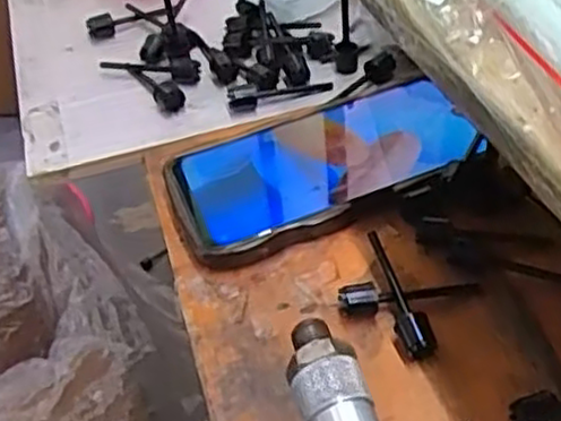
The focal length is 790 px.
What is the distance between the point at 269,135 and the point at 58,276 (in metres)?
0.41

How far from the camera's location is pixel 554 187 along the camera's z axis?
0.22 metres

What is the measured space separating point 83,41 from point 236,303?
247mm

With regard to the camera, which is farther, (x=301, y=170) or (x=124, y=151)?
(x=124, y=151)

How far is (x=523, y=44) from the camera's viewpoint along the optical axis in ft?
0.83

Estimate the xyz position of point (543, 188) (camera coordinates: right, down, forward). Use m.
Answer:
(0.077, -0.007, 0.227)

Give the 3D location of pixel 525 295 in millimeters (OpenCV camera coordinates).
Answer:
(110, 38, 351)

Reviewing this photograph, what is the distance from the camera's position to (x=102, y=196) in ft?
4.63

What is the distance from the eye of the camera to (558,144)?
22.6 cm

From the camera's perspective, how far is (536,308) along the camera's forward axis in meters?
0.35

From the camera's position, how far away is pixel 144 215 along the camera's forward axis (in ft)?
4.71

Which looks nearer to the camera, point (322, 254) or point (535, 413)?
point (535, 413)

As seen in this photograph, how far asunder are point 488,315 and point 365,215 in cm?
8.1

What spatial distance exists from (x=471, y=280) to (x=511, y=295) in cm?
1.9

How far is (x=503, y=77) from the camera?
0.826 feet

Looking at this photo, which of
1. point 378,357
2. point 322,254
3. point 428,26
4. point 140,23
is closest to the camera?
point 428,26

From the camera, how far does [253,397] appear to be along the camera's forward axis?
0.34 m

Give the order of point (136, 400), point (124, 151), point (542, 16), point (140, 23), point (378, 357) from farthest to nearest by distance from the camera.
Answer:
point (136, 400)
point (140, 23)
point (124, 151)
point (378, 357)
point (542, 16)

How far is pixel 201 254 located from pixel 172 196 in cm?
4.3

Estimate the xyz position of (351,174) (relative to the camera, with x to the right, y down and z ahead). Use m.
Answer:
(0.036, -0.019, 0.404)

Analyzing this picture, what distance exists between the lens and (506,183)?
0.39 meters

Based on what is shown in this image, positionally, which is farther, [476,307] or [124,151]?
[124,151]

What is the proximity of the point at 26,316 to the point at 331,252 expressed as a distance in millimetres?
520
